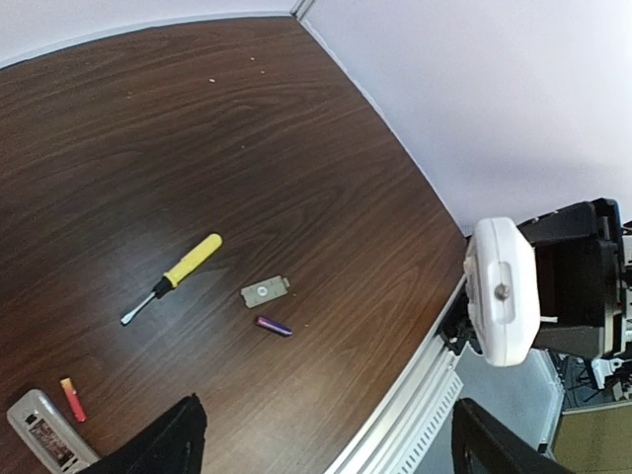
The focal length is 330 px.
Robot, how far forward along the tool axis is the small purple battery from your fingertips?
242 millimetres
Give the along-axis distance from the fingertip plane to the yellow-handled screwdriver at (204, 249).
261 millimetres
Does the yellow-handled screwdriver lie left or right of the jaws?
left
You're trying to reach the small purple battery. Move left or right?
left
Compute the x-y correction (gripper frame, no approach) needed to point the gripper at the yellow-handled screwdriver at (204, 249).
139 millimetres to the left; 63 millimetres down
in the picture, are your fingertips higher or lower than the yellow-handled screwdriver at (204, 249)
lower
